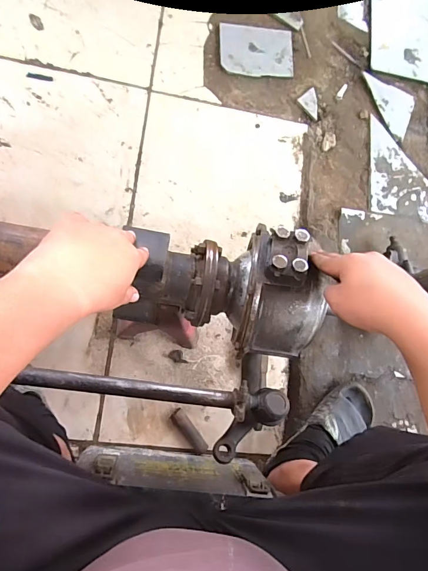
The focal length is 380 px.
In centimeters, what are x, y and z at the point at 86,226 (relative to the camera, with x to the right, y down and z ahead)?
(-11.9, -5.5, 35.2)

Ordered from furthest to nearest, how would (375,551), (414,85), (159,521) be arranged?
(414,85), (159,521), (375,551)

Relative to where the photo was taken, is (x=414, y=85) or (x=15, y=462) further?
(x=414, y=85)

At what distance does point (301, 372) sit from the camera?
0.83 metres

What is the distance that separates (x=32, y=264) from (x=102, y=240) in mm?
68

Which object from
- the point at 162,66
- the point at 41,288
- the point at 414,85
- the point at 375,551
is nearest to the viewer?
the point at 41,288

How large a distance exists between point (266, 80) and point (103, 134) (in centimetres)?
41.2

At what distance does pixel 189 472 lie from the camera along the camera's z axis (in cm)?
67.1

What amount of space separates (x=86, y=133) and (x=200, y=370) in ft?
1.88

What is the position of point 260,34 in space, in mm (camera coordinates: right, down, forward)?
(112, -604, 903)

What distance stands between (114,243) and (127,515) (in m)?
0.32

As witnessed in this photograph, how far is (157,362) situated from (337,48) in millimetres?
890

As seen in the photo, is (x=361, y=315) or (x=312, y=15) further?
(x=312, y=15)

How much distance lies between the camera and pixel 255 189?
2.901ft

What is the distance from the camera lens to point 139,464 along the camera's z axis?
2.188 feet

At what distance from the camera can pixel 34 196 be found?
0.79m

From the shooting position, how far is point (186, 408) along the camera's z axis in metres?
0.79

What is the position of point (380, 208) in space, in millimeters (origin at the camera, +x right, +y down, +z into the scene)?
(407, -187, 916)

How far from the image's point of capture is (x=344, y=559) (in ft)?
1.38

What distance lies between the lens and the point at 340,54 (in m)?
0.95

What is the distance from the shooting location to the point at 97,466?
1.948ft

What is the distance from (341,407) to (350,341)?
0.16m

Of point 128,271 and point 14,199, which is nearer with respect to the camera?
point 128,271
